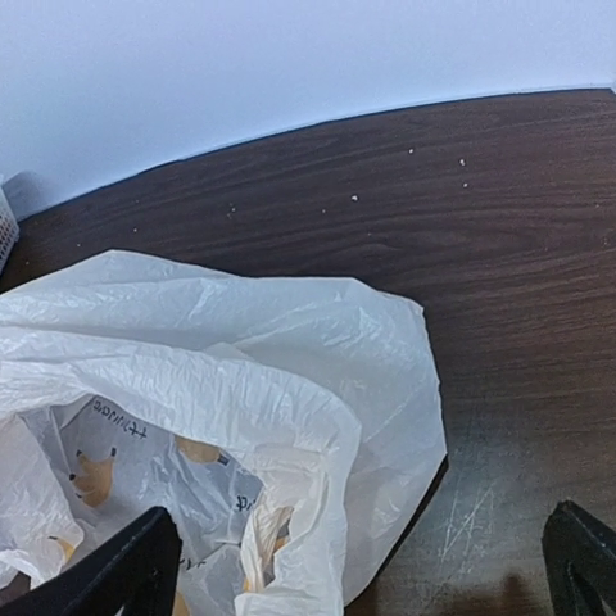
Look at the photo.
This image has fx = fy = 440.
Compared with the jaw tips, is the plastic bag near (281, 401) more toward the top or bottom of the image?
top
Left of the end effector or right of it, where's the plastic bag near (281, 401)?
left
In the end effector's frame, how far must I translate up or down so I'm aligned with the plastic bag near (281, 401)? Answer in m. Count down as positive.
0.027
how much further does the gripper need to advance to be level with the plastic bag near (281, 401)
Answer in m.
0.093
